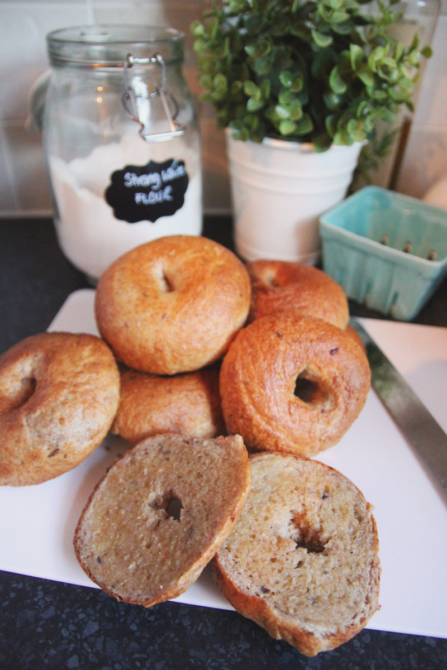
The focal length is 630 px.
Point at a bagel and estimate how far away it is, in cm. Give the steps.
Location: (303, 555)
Opposite edges: (285, 455), (317, 652)
Span in the image = √((317 − 285)² + (652 − 455)²) = 200 px
True span ≈ 11.1 cm
Depth = focal length × true span ÷ span in the image = 630 × 11.1 ÷ 200 = 35.0 cm
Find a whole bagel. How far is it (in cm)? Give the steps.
Location: (173, 304)
Opposite edges: (99, 330), (248, 275)
Span in the image = √((248 − 99)² + (330 − 275)²) = 159 px
True span ≈ 10.3 cm
Depth = focal length × true span ÷ span in the image = 630 × 10.3 ÷ 159 = 40.8 cm
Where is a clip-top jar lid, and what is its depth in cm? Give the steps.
Location: (113, 44)
Opposite edges: (48, 47), (182, 41)
Span in the image = √((182 − 48)² + (47 − 41)²) = 134 px
True span ≈ 9.9 cm
Depth = focal length × true span ÷ span in the image = 630 × 9.9 ÷ 134 = 46.5 cm
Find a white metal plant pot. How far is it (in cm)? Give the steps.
Location: (285, 195)
Opposite edges: (241, 254), (333, 146)
Span in the image = √((333 − 241)² + (254 − 146)²) = 142 px
True span ≈ 12.0 cm
Depth = focal length × true span ÷ span in the image = 630 × 12.0 ÷ 142 = 53.2 cm
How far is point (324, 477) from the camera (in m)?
0.385
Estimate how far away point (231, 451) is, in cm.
37.3
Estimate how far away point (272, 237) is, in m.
0.558
